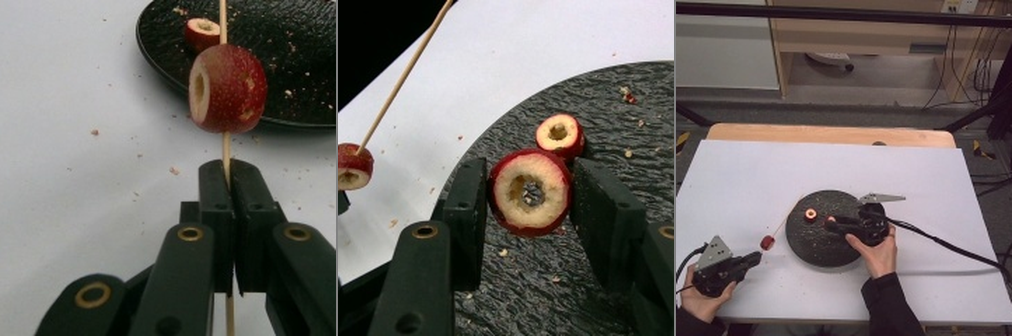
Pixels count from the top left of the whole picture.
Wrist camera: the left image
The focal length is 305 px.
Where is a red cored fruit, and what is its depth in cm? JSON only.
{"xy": [227, 87], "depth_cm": 8.0}
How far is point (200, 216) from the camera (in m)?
0.079
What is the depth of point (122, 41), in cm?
25.0
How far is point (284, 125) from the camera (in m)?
0.169
